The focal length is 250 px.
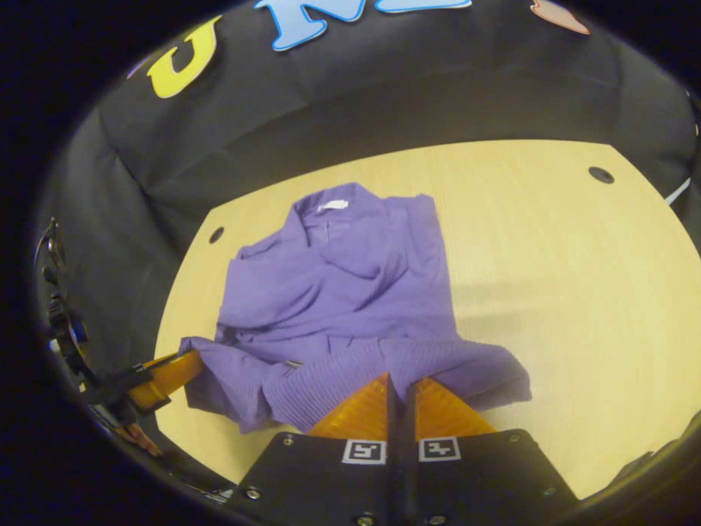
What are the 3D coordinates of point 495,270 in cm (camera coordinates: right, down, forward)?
(16.3, 0.9, 23.9)

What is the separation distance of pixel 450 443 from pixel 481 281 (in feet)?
0.726

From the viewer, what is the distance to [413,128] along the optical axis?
0.389 metres

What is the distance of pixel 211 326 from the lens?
0.382 m

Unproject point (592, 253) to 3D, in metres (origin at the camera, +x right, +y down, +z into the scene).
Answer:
(0.291, -0.017, 0.187)

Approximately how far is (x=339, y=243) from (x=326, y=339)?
140mm

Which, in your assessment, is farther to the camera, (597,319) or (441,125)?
(441,125)

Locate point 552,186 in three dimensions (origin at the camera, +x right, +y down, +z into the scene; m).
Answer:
(0.300, -0.141, 0.262)

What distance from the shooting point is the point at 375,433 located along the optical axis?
0.075 m

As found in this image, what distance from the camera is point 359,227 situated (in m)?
0.334

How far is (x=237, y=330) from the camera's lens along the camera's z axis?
31.4 cm

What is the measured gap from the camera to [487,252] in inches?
10.07

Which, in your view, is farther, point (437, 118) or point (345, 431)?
point (437, 118)

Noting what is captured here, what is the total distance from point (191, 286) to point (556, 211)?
72.2 centimetres

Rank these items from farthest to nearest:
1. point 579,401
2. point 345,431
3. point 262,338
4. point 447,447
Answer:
point 262,338, point 579,401, point 345,431, point 447,447

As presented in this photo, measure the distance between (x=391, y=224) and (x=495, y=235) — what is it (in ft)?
0.451

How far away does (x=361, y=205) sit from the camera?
0.351 m

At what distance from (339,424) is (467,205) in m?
0.329

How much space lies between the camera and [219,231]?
1.864 feet

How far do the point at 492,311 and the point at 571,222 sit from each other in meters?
0.191

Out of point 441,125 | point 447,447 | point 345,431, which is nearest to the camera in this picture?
point 447,447

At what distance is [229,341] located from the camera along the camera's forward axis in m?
0.308
